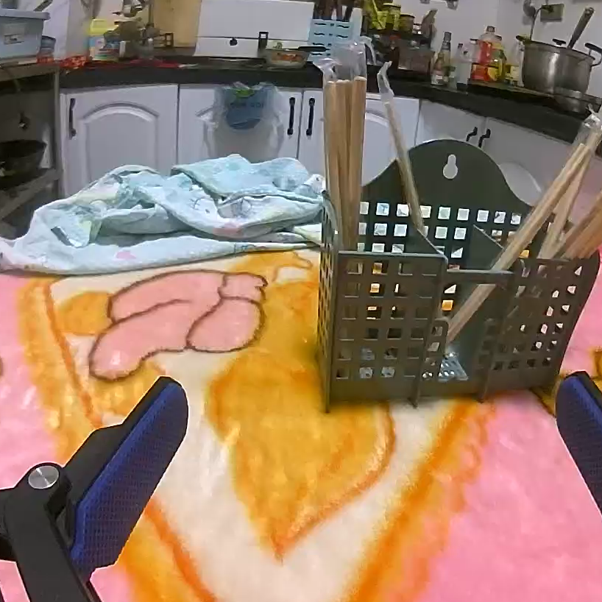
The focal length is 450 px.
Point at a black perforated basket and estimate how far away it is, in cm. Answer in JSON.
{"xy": [388, 295], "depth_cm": 25.3}
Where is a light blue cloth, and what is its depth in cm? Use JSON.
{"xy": [135, 219], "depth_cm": 44.5}
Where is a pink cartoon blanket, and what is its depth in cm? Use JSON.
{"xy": [429, 567], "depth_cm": 17.8}
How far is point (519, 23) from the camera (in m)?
1.762
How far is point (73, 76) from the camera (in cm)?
116.3
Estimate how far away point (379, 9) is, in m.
1.793
